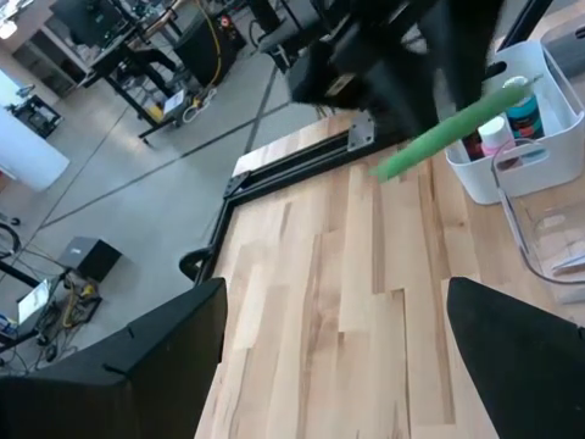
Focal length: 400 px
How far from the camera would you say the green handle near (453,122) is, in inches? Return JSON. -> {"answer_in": 6.7}
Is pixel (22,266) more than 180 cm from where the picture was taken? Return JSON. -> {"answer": true}
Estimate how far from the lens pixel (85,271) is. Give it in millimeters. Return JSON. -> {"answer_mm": 3029}
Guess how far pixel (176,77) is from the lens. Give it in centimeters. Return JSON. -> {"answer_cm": 481.6}
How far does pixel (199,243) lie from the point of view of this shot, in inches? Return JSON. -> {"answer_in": 103.7}
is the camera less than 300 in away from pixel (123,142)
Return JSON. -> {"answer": true}
